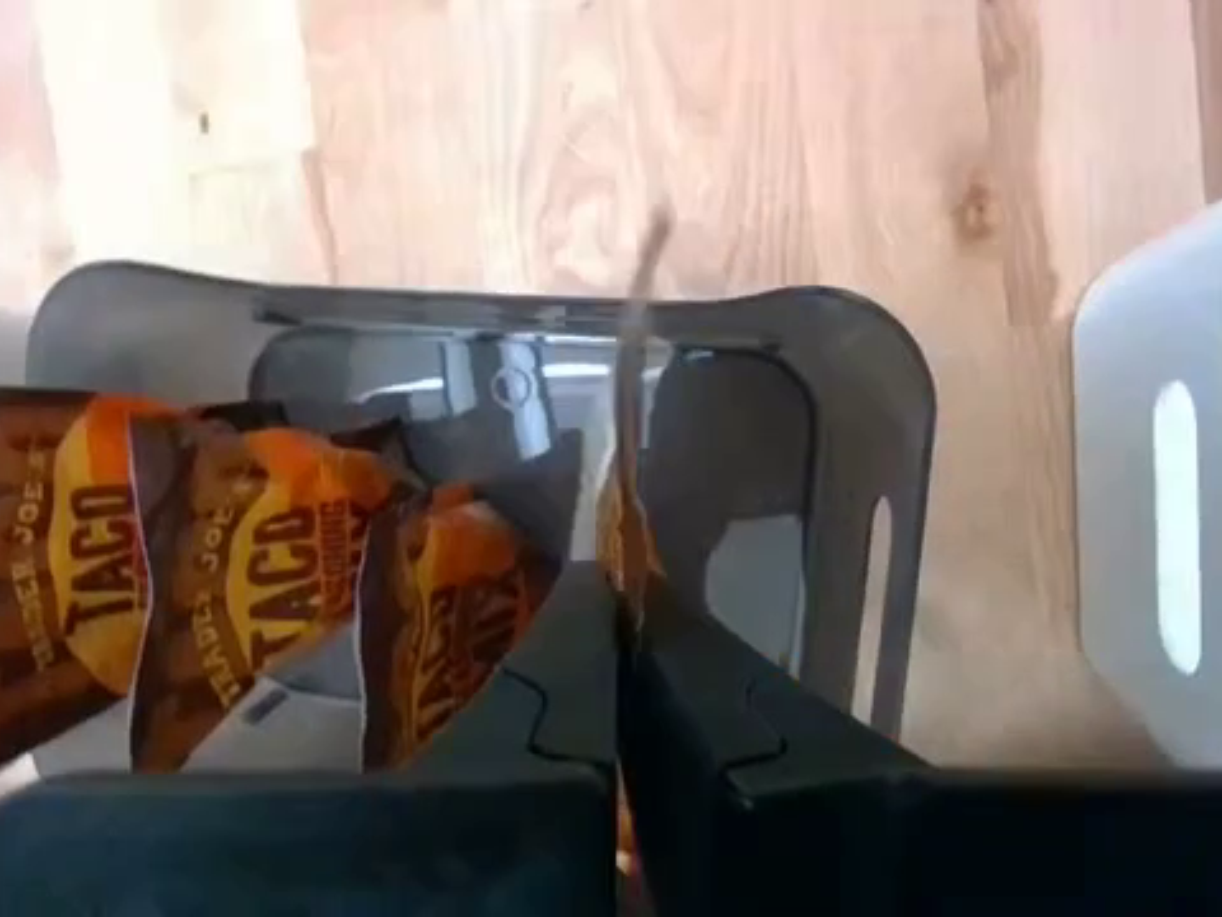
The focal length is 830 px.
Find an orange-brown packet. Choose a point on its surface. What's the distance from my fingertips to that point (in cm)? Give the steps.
Where the fingertips would meet: at (597, 611), depth: about 11.0 cm
Orange-brown packet: at (42, 610), depth: about 17.6 cm
Forward = object depth - fingertip depth = 17.6 - 11.0 = 6.6 cm
Right of the fingertips: about -11.3 cm
Down from the fingertips: about 1.2 cm
Distance = sqrt(forward^2 + right^2 + down^2) = sqrt(6.6^2 + (-11.3)^2 + 1.2^2) = 13.1 cm
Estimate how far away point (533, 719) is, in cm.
6.5
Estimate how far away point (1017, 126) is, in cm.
21.3
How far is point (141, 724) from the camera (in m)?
0.14
